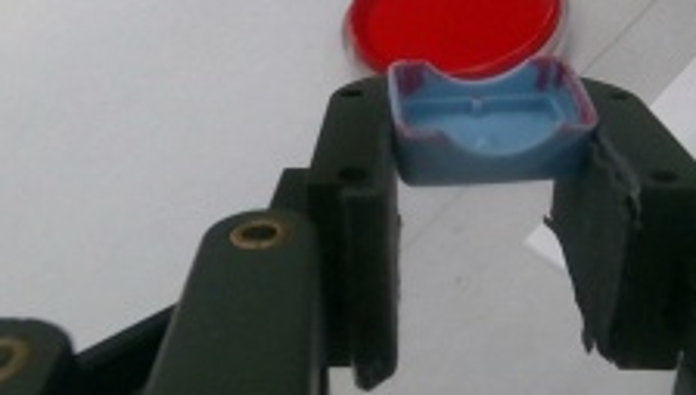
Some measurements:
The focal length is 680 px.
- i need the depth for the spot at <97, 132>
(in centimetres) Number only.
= 26
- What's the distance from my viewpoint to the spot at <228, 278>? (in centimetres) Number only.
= 7
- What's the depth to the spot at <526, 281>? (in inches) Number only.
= 7
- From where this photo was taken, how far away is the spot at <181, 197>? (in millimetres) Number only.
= 232
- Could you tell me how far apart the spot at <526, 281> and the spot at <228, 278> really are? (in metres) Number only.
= 0.13
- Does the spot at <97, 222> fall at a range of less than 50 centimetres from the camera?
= yes
